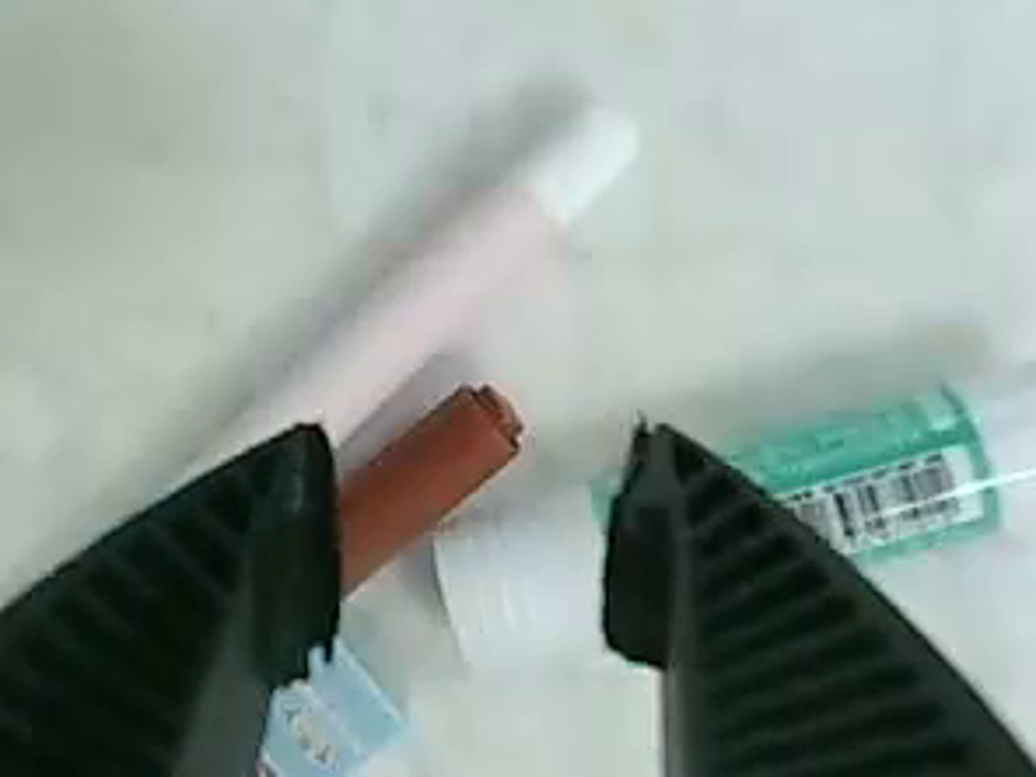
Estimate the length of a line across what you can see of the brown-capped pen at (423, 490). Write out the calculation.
Physical span: about 1.4 cm
Endpoints: (386, 441), (445, 519)
Span in the image = sqrt((445 - 386)^2 + (519 - 441)^2) = 98 px
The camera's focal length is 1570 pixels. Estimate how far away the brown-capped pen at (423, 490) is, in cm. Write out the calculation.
Distance from the camera = focal length * physical span / span in the image = 1570 * 1.4 / 98 = 22.4 cm
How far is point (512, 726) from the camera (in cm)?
22.7
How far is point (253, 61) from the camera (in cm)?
23.2
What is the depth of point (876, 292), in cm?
23.1
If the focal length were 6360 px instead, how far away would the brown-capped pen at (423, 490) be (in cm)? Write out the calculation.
Distance from the camera = focal length * physical span / span in the image = 6360 * 1.4 / 98 = 90.9 cm
